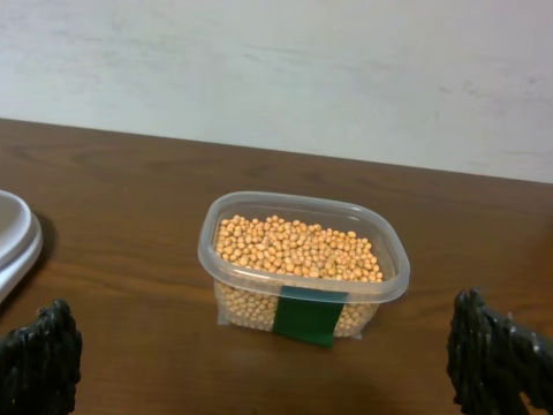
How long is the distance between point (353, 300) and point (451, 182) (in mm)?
451

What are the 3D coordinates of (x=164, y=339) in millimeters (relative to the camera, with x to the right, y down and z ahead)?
(-86, 101, 282)

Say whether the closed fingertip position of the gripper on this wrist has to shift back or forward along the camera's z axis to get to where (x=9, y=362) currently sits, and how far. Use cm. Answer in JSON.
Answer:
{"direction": "back", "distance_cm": 2.3}

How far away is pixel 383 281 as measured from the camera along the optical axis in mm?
267

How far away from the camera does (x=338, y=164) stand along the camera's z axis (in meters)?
0.617

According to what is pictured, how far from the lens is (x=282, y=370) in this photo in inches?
10.86

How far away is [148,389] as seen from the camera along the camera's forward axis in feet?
0.810

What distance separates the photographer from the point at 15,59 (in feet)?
1.724

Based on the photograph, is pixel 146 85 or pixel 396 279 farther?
pixel 146 85

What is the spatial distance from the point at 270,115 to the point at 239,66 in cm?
9.1

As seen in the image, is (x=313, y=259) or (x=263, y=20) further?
(x=263, y=20)

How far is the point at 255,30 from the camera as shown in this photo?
0.535 m

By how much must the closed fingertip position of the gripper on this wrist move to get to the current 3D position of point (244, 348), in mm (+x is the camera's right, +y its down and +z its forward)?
(-19, 74, 191)

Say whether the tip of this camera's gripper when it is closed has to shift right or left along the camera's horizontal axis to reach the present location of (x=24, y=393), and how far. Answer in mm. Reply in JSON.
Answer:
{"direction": "left", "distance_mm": 48}

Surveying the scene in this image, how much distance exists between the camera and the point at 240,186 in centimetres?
50.2

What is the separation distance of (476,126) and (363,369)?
1.661 feet

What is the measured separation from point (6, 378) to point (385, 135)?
2.064 ft

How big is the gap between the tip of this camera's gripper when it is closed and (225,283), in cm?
16.4

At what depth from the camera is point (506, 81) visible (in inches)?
23.62

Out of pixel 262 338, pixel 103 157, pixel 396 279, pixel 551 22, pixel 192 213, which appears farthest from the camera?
pixel 551 22

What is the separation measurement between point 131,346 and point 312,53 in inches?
18.41

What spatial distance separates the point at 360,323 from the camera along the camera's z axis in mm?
291

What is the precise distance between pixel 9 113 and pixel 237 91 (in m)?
0.366

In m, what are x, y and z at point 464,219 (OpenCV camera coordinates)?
(0.258, 0.017, 0.527)

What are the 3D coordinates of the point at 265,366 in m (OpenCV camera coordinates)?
(-0.008, 0.117, 0.276)

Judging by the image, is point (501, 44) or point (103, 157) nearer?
point (103, 157)

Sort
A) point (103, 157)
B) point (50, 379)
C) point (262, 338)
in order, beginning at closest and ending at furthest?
point (50, 379), point (262, 338), point (103, 157)
